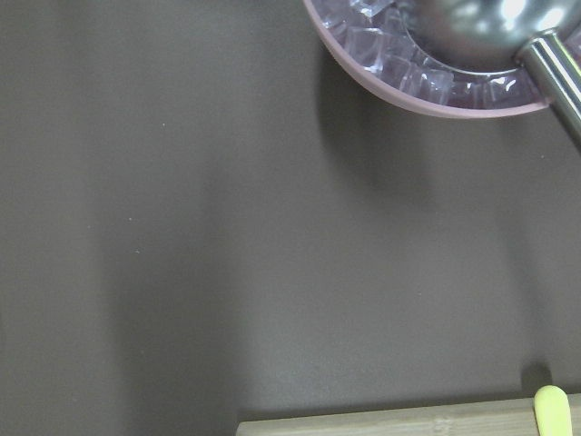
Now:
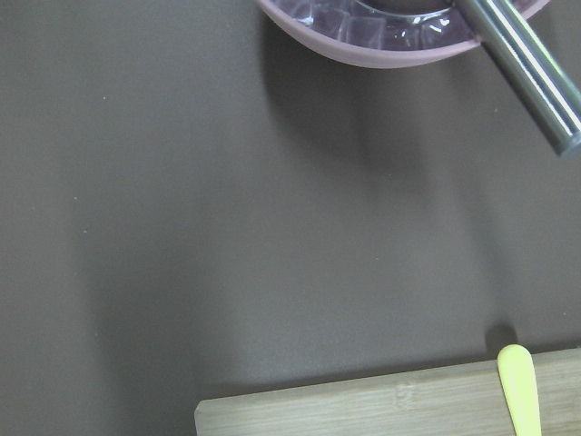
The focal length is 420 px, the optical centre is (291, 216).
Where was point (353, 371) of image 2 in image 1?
[390, 402]
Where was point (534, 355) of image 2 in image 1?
[570, 396]
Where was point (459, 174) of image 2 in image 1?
[504, 216]
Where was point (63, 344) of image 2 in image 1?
[109, 359]
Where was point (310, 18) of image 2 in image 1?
[375, 67]
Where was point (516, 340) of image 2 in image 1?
[552, 381]
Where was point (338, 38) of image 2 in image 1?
[400, 88]
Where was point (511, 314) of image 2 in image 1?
[547, 355]
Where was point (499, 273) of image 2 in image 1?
[538, 314]
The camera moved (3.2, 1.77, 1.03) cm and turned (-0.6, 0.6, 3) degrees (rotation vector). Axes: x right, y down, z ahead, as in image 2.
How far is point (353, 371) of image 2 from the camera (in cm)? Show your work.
In image 1: (390, 402)
Lens distortion: small
With the camera's turn undone = (390, 402) rotated by (0.6, -0.6, -3) degrees = (394, 391)
Parallax in x = 394 − 353 = 41 px
Pixels from centre = 394 − 291 = 103 px
Depth = (focal length × move right − pixels from centre × move ahead) / parallax = (420 × 3.2 − 103 × 1.03) / 41 = (1344 − 106.09) / 41 = 1237.91 / 41 = 30.2 cm
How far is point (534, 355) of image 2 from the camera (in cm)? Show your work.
In image 1: (570, 396)
Lens distortion: small
With the camera's turn undone = (570, 396) rotated by (0.6, -0.6, -3) degrees = (571, 375)
Parallax in x = 571 − 534 = 37 px
Pixels from centre = 571 − 291 = 280 px
Depth = (focal length × move right − pixels from centre × move ahead) / parallax = (420 × 3.2 − 280 × 1.03) / 37 = (1344 − 288.4) / 37 = 1055.6 / 37 = 28.5 cm
